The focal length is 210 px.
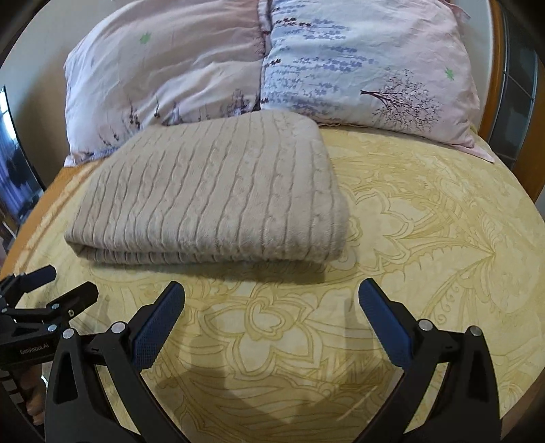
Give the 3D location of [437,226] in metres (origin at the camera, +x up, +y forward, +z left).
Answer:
(-0.004, 0.155, -0.159)

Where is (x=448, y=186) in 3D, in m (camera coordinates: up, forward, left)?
(0.044, 0.191, -0.221)

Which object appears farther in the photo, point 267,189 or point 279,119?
point 279,119

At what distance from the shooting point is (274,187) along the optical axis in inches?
5.36

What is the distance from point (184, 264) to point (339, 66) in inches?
12.39

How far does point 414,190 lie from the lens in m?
0.190

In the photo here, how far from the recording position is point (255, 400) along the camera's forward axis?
0.280 ft

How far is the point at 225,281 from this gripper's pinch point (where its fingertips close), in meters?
0.037

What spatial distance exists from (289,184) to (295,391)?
0.128 m

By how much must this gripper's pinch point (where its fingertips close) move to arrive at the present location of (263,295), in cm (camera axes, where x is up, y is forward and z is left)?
(-1.2, 0.3, 0.7)

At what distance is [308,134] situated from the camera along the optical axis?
18.3 centimetres

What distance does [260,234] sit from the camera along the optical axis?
0.113 m

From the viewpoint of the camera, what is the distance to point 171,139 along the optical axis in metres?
0.196

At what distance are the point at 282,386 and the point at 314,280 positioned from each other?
74mm

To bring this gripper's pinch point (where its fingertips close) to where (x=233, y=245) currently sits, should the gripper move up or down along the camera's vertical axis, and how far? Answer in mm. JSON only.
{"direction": "up", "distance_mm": 23}

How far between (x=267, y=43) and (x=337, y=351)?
41.8 centimetres

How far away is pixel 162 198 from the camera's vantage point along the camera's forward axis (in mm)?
143

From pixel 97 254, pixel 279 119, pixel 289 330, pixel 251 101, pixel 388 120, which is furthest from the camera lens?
pixel 251 101

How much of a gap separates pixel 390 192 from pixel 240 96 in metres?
0.265

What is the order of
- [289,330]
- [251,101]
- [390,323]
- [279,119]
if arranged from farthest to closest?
[251,101] → [279,119] → [289,330] → [390,323]

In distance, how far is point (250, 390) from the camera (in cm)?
9.0

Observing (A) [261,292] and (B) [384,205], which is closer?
(A) [261,292]

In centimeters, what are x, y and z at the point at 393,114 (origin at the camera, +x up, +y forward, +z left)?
(16.1, 24.7, -18.3)

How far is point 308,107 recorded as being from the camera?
0.270 meters

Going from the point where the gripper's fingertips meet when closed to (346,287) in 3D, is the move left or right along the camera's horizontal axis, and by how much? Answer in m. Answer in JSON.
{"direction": "right", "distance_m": 0.049}

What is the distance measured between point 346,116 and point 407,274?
242mm

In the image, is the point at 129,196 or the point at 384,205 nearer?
the point at 129,196
